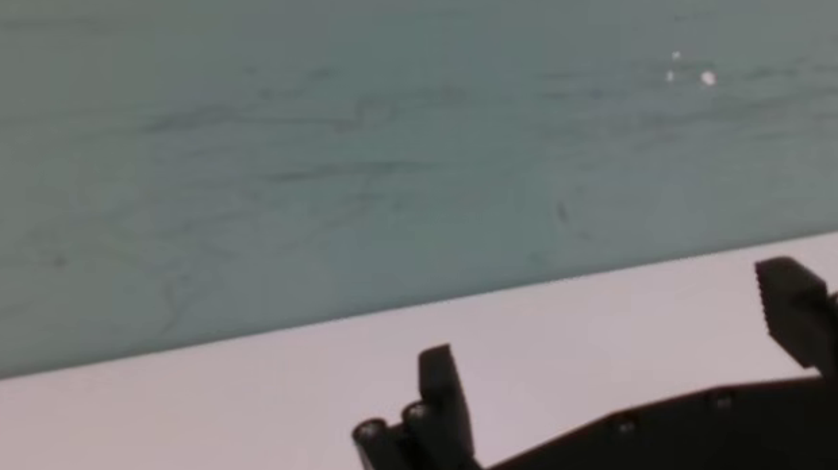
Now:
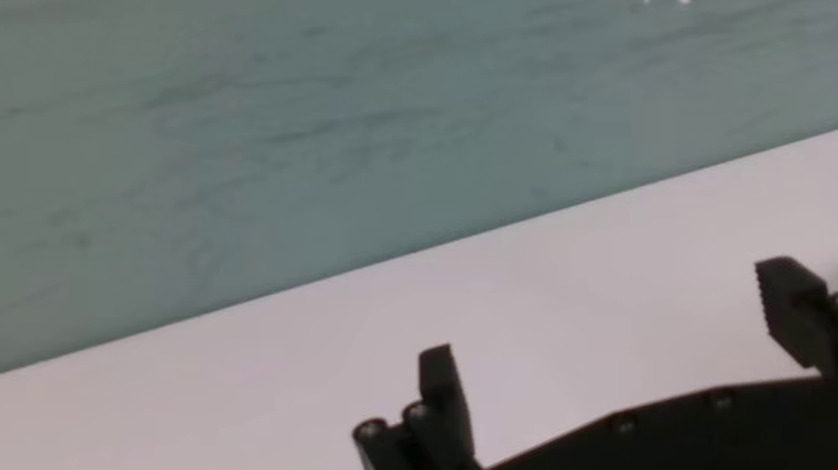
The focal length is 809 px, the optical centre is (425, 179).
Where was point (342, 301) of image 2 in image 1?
[323, 353]
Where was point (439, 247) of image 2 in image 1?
[430, 306]
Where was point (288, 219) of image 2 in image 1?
[279, 260]
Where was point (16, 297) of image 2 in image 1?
out of view
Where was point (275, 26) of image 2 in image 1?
[288, 64]
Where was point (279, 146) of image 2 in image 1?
[278, 185]
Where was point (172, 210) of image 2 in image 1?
[162, 238]
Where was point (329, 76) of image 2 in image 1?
[337, 120]
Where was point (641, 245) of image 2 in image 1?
[637, 331]
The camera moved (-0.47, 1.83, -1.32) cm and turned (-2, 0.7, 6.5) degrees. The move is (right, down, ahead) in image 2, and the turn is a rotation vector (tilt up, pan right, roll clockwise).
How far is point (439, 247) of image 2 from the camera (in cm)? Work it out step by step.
Same point in image 1: (430, 306)
Lens distortion: small
With the camera's turn undone = (430, 306) rotated by (2, -0.7, -6.5) degrees = (433, 276)
Parallax in y = 276 - 247 = 29 px
Pixels from centre = 276 - 179 = 97 px
Depth = (focal length * move down - pixels from centre * move ahead) / parallax = (809 * 1.83 - 97 * (-1.32)) / 29 = (1480.47 - (-128.04)) / 29 = 1608.51 / 29 = 55.5 cm
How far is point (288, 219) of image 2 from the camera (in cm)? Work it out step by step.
Same point in image 1: (279, 260)
Lens distortion: small
With the camera's turn undone = (279, 260) rotated by (2, -0.7, -6.5) degrees = (278, 248)
Parallax in y = 248 - 219 = 29 px
Pixels from centre = 248 - 179 = 69 px
Depth = (focal length * move down - pixels from centre * move ahead) / parallax = (809 * 1.83 - 69 * (-1.32)) / 29 = (1480.47 - (-91.08)) / 29 = 1571.55 / 29 = 54.2 cm
